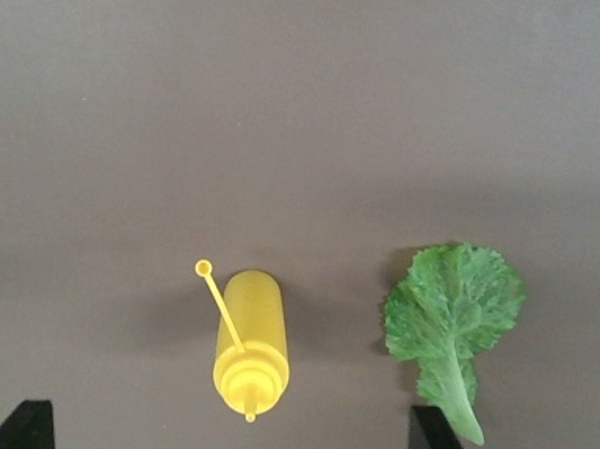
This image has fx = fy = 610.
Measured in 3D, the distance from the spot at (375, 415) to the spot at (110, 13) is 0.407 m.
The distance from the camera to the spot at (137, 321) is 0.512 m.
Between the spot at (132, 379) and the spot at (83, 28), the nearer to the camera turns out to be the spot at (83, 28).
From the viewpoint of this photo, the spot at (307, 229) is 0.502 m away.
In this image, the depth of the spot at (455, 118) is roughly 0.488 m.
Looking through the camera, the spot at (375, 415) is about 0.555 m away.
